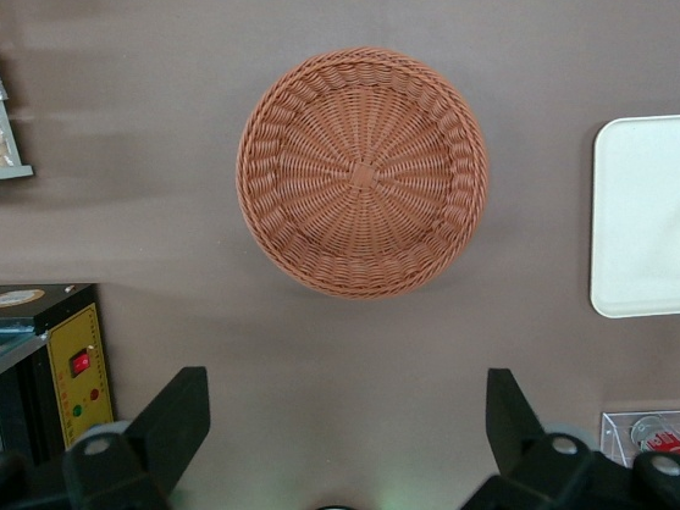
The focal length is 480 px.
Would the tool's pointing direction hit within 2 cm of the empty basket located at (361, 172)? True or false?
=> false
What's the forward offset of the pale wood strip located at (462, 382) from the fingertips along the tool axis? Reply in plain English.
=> I don't see a pale wood strip.
